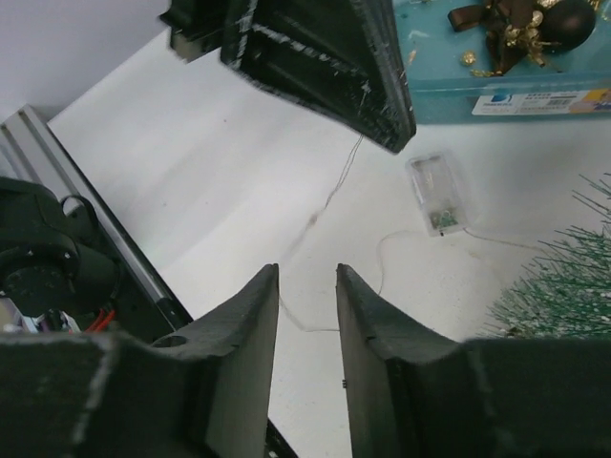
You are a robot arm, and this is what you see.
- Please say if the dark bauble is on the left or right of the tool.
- Right.
